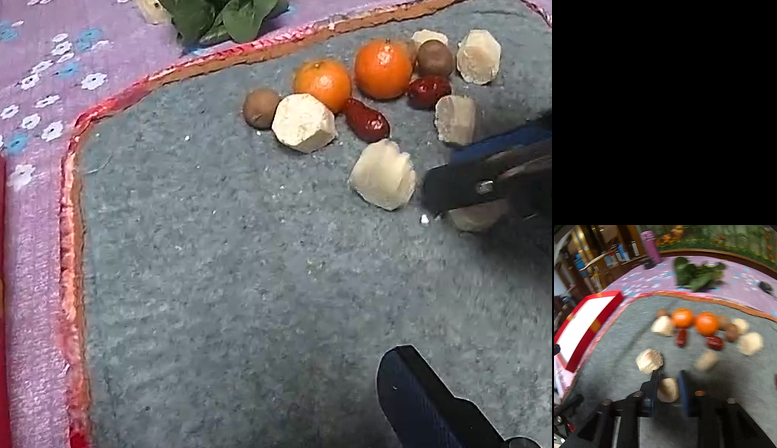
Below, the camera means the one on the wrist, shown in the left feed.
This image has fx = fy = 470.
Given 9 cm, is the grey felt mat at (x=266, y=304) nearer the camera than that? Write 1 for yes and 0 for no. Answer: 0
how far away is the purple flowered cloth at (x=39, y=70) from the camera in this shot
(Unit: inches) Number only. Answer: 15.0
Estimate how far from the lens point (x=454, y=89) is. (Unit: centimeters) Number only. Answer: 27.4
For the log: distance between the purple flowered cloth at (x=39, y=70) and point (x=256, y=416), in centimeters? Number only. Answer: 37.7
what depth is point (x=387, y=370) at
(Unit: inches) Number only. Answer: 4.3
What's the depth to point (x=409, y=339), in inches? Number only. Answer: 6.7
